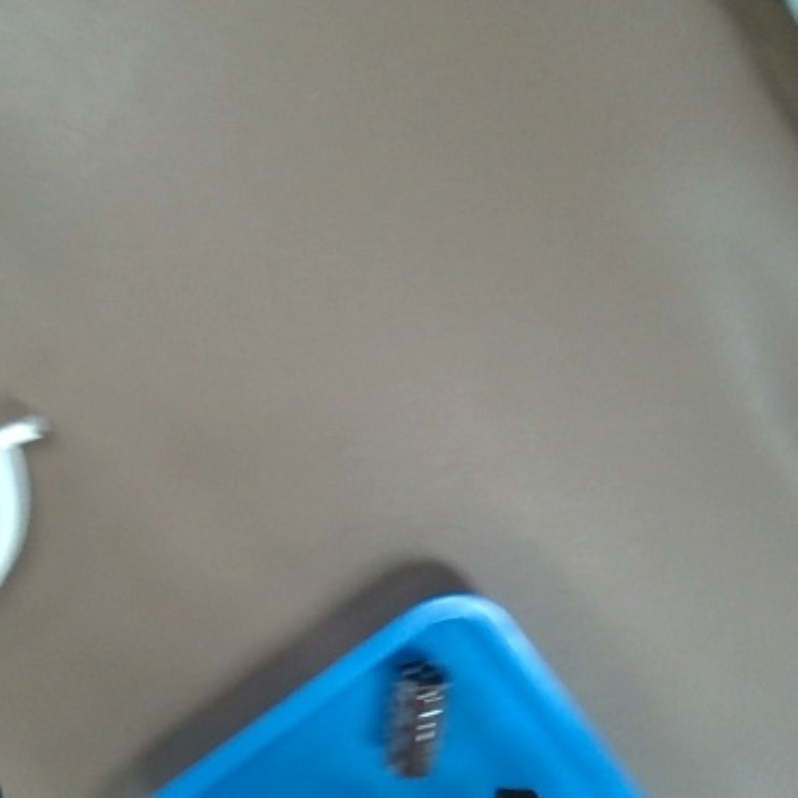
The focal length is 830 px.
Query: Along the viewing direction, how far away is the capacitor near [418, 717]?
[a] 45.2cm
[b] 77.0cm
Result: a
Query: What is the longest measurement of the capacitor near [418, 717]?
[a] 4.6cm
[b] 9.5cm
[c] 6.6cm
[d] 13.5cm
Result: c
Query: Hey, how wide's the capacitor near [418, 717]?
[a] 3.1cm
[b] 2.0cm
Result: a
